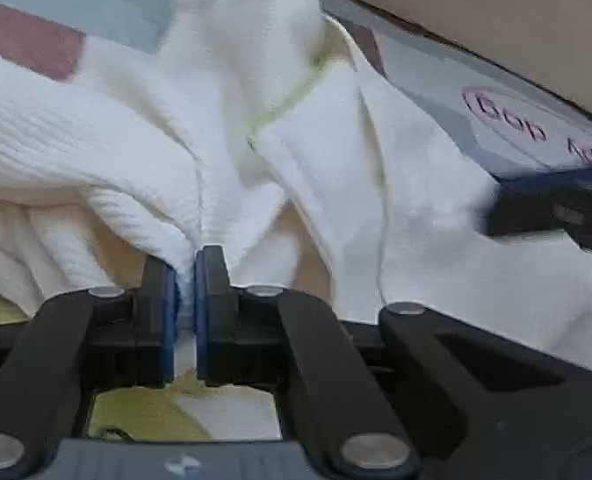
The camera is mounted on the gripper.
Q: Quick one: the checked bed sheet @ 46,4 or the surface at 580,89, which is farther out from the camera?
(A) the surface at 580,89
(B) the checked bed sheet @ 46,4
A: A
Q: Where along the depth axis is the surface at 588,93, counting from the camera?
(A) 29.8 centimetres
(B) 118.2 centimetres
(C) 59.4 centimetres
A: C
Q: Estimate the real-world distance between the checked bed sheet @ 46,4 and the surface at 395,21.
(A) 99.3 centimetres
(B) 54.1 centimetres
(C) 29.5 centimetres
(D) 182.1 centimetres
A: C
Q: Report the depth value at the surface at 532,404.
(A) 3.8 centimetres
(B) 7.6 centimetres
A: B
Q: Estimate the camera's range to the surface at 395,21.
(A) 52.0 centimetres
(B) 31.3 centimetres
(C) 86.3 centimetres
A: A
